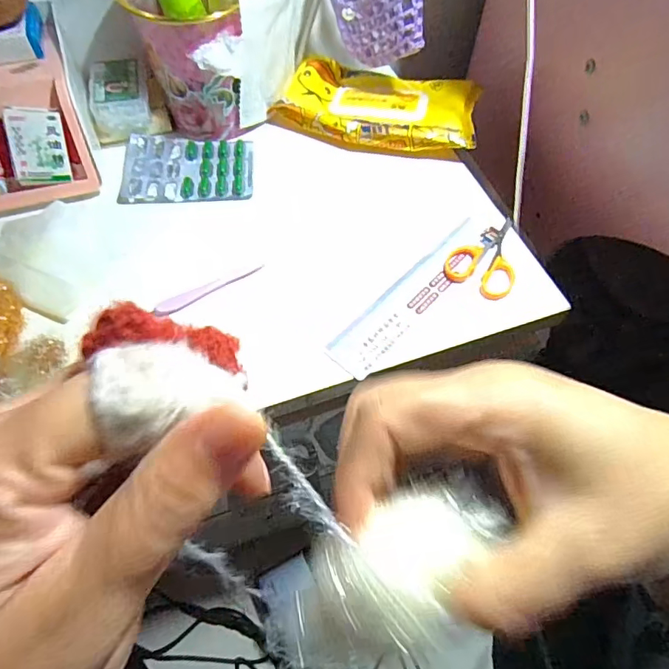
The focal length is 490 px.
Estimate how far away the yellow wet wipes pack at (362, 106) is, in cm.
49.8
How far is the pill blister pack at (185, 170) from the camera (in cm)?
46.2
